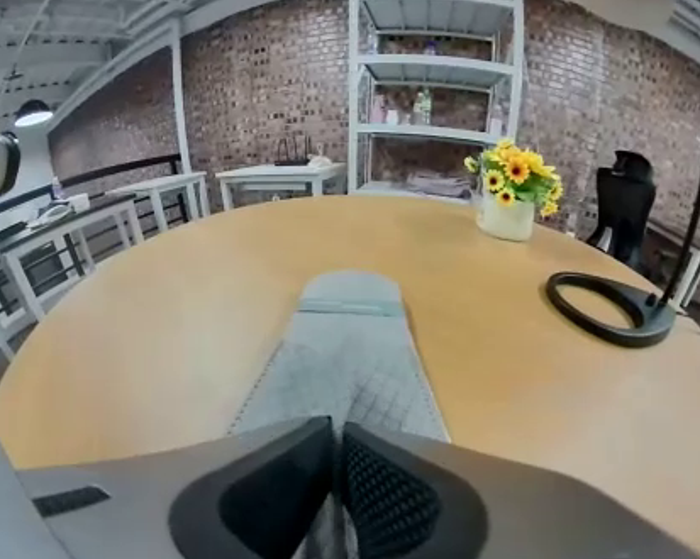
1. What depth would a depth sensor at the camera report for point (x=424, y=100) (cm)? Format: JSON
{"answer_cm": 147}
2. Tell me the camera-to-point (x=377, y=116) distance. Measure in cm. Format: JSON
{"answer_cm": 154}
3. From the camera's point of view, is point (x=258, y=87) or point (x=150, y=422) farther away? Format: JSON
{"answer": "point (x=258, y=87)"}
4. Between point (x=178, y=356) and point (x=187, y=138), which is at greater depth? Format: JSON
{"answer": "point (x=187, y=138)"}
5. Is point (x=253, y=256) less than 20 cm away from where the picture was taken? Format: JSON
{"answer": false}
